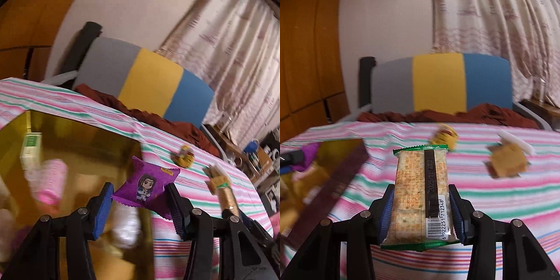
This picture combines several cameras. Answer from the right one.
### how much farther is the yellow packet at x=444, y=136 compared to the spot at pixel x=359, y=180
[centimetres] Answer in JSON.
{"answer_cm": 5.6}

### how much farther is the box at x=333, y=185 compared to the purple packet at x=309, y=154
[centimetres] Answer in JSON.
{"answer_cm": 4.4}

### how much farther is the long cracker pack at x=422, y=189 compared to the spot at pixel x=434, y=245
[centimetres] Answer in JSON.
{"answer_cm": 3.2}

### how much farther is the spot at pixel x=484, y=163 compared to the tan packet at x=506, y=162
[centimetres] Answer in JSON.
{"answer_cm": 5.3}

